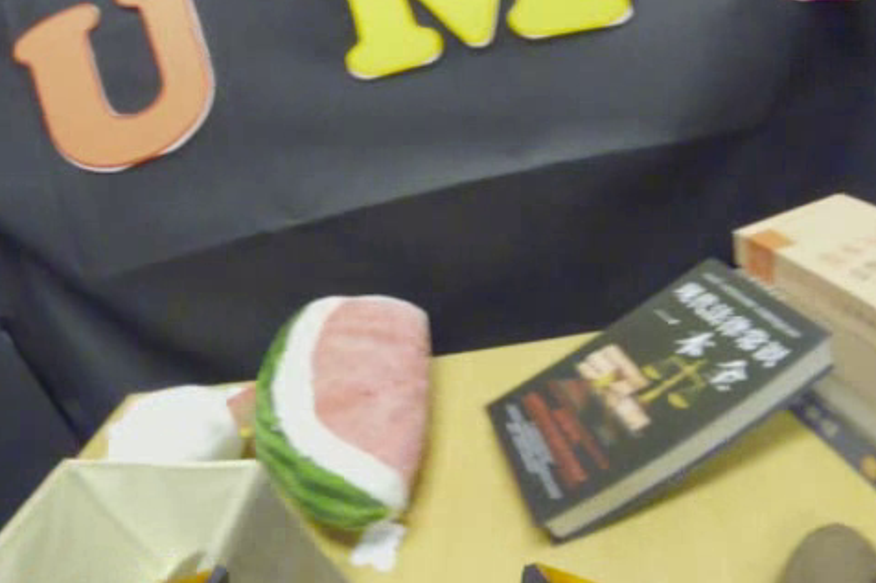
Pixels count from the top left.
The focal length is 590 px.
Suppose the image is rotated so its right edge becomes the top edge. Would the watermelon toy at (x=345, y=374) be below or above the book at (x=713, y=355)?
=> Below.
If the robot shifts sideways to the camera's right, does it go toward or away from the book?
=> Toward.
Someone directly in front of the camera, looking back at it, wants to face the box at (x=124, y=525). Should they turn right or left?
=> Right.
